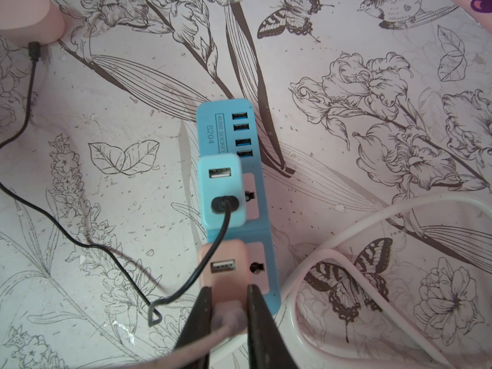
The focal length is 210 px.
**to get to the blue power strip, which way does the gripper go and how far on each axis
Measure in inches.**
0.1 left, 1.9 up, 4.3 forward

